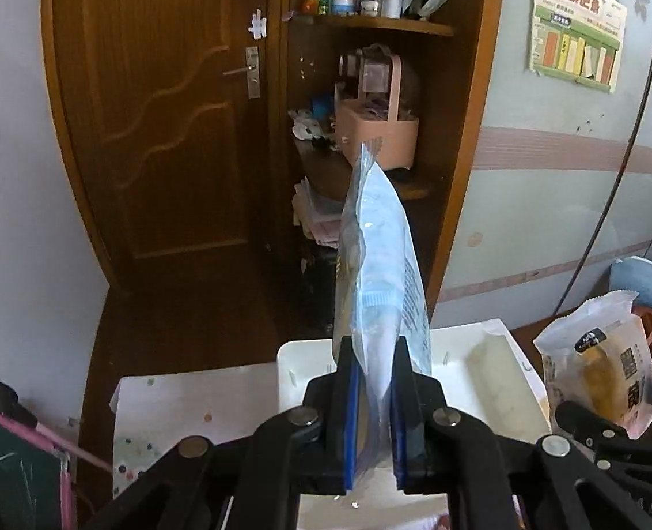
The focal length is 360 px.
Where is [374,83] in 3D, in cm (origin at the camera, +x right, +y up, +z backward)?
(11.0, 44.1, -77.9)

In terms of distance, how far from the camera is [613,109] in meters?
0.754

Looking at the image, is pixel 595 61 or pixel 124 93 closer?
pixel 595 61

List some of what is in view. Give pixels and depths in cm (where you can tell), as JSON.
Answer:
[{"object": "pale blue-and-white plastic snack pouch", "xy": [381, 284]}, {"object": "brown wooden corner shelf", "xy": [386, 23], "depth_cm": 59.0}]

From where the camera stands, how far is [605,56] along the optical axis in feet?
2.061

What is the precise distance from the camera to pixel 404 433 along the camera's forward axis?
74 mm

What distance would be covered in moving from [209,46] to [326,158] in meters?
0.599

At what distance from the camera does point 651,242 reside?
1347 millimetres

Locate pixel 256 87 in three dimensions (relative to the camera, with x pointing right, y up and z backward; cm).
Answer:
(-26.2, 62.6, -114.2)

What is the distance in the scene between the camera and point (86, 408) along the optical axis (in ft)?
3.358

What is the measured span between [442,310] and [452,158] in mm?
558

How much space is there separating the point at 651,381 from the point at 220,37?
133.5 centimetres

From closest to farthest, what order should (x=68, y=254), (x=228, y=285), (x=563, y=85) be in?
1. (x=563, y=85)
2. (x=68, y=254)
3. (x=228, y=285)

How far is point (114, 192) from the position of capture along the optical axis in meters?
1.248

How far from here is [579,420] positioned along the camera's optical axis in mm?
146

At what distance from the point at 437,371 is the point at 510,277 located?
2.606ft

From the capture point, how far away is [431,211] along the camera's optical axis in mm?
911

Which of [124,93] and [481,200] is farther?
[124,93]
